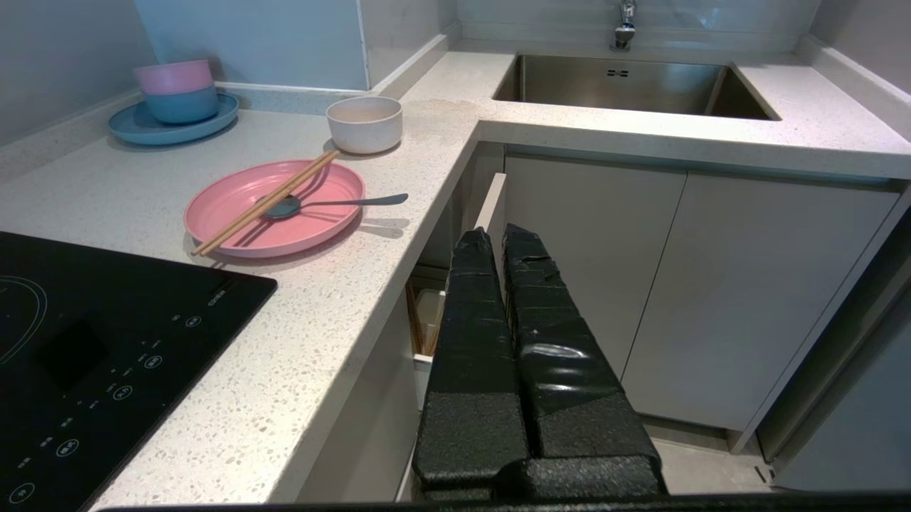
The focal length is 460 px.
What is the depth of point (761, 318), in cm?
91.6
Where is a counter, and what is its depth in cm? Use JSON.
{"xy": [298, 355], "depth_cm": 37.8}
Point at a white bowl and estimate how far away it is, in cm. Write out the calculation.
Position in the image: (364, 124)
Opposite edges: (329, 125), (402, 125)
Span in the image = 402 - 329 = 73 px
True span ~ 10.4 cm
Distance = focal length * true span / span in the image = 460 * 10.4 / 73 = 65.5 cm
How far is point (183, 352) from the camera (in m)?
0.371
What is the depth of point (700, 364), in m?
1.033
